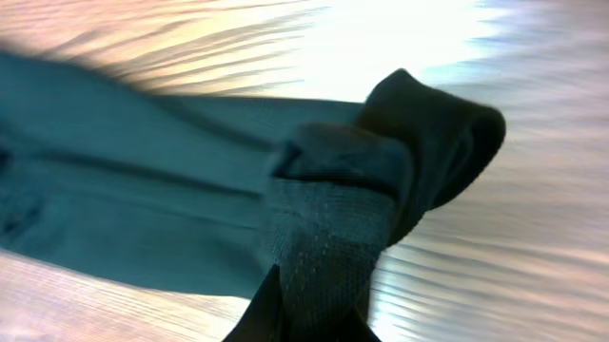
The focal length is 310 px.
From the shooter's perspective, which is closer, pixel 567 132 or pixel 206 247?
pixel 567 132

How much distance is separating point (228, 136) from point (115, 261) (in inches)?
5.78

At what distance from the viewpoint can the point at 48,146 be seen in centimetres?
24.4

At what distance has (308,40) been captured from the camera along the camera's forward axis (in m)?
0.169

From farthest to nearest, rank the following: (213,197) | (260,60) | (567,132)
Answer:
(213,197) > (260,60) > (567,132)

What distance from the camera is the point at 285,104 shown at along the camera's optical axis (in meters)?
0.180

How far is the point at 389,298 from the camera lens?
0.183 meters

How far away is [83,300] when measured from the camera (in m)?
0.283

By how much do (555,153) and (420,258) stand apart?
0.272ft

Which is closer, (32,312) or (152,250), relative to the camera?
(152,250)

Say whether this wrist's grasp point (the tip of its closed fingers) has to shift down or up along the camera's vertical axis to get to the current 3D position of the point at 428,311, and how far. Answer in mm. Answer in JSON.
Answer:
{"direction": "down", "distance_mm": 47}

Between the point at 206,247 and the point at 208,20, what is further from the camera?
the point at 206,247

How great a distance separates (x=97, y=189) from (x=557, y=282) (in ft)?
0.977

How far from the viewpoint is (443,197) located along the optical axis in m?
0.159

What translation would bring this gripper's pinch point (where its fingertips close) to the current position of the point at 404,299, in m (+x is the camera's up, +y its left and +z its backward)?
(-0.042, -0.061, -0.085)

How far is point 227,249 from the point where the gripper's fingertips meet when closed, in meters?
0.120

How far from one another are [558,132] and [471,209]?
0.051m

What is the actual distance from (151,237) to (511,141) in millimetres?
232

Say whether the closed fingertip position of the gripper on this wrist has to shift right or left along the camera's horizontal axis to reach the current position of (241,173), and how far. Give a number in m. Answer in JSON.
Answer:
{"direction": "left", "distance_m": 0.037}

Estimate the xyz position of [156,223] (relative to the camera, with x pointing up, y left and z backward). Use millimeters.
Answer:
(-39, 105, -222)

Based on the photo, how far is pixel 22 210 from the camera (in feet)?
0.880

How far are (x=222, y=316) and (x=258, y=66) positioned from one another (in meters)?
0.181

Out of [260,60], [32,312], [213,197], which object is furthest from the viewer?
[32,312]

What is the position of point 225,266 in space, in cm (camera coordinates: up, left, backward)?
(-6.5, 5.1, -20.5)

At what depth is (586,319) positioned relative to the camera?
15.1cm

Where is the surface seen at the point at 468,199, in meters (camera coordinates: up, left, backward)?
(-0.016, -0.086, -0.158)

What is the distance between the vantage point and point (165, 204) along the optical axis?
216 millimetres
